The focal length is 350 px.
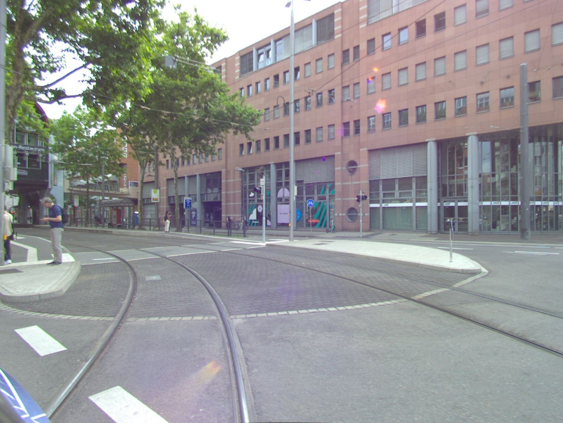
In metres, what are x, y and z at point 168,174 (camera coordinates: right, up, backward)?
(-16.50, 5.19, -51.42)

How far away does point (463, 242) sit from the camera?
18960 millimetres

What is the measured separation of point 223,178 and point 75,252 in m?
27.4

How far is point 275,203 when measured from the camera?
122 ft

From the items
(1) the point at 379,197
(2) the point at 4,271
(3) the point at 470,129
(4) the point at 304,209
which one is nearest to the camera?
(2) the point at 4,271

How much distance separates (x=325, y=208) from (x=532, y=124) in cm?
1677

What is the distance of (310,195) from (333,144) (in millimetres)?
5193

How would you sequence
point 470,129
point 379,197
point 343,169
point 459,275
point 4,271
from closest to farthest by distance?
1. point 459,275
2. point 4,271
3. point 470,129
4. point 379,197
5. point 343,169

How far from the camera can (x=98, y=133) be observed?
4205cm

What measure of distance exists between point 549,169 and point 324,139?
1724cm

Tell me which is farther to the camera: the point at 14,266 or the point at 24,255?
the point at 24,255

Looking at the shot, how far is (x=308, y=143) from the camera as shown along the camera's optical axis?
33.6 meters

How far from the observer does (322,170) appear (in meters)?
32.7

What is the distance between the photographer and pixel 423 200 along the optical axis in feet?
87.9

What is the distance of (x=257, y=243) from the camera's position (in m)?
18.9

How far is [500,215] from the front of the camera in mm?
27538

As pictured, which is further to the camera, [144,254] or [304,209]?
[304,209]

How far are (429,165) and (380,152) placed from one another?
430 cm

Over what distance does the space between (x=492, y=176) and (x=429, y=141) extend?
191 inches

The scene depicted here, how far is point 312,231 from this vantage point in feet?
109

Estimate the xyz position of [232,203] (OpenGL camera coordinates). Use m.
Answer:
(-5.86, 0.87, -41.76)

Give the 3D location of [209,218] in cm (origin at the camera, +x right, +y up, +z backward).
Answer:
(-973, -94, -4752)

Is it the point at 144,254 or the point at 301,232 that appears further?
the point at 301,232
